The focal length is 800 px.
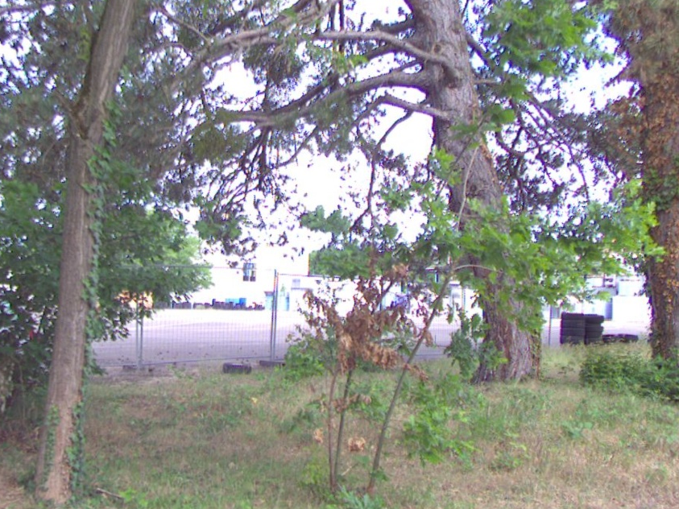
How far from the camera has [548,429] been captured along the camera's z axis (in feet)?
24.2

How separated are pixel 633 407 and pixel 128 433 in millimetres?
5429

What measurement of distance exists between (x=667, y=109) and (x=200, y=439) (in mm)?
7588

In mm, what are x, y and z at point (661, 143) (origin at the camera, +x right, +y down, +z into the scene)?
(4073, -1341, 11247)

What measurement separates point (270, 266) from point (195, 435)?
9.84m

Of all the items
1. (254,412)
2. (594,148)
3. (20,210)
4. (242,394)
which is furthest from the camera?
(594,148)

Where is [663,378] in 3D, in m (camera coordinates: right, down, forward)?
(3.89, 1.48, 10.43)

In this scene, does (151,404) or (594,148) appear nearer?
(151,404)

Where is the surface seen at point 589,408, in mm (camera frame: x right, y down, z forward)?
(2375, 1448, 8126)

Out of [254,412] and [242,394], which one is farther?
[242,394]

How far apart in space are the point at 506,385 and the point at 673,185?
3.27 meters

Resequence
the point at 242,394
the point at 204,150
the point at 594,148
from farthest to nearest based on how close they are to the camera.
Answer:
the point at 594,148 → the point at 204,150 → the point at 242,394

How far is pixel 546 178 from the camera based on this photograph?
18.4m

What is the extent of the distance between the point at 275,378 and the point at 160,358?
8338 mm

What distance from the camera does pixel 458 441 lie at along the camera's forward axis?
7325 millimetres

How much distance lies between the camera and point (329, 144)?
36.8ft

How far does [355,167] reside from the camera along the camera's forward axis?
18.9 m

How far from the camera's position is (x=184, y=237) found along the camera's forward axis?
6892 millimetres

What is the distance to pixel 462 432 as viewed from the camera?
24.3ft

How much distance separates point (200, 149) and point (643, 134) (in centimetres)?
653

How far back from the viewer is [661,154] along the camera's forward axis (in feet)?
37.0

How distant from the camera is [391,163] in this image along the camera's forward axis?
18.3m

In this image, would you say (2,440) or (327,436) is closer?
(2,440)
